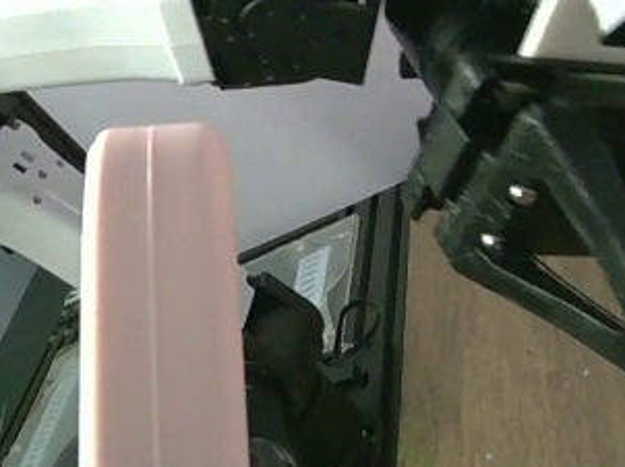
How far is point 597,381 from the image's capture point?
0.533 meters

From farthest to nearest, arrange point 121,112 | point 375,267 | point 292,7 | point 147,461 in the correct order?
point 121,112
point 375,267
point 292,7
point 147,461

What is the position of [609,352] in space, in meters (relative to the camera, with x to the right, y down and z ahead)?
(0.081, 0.033, 0.243)

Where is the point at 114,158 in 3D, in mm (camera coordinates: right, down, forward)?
(-17, -6, 67)

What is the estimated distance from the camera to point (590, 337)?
0.248 metres

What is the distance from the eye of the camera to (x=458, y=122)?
0.271 meters

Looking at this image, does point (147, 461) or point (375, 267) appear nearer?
point (147, 461)

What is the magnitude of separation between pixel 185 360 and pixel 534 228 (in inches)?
9.00

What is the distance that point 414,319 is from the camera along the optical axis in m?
0.674

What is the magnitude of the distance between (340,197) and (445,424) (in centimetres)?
32.8

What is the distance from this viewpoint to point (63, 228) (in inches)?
18.44

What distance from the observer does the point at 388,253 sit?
0.756m

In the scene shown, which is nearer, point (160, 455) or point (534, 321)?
point (160, 455)

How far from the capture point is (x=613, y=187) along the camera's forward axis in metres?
0.247

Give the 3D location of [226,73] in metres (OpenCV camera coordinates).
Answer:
(-0.038, -0.071, 0.355)

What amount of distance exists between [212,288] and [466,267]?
9.02 inches

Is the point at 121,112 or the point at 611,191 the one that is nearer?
the point at 611,191

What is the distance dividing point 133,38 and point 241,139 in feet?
1.530

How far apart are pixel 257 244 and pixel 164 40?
1.879 feet

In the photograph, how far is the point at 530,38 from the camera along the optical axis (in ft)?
0.920

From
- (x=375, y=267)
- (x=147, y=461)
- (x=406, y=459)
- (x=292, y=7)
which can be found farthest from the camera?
(x=375, y=267)

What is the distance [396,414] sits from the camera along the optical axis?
61.2 cm
